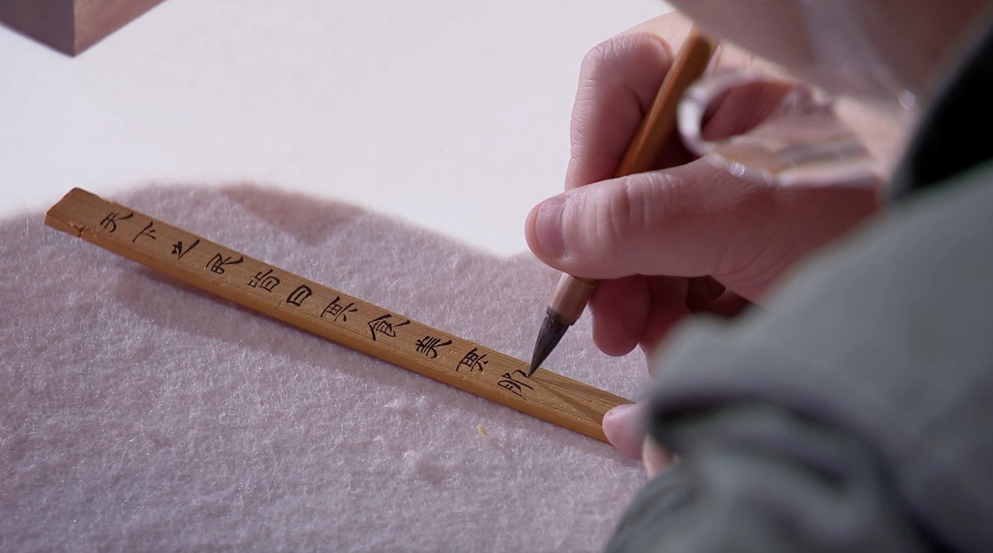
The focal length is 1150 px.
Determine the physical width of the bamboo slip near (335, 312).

0.013 metres

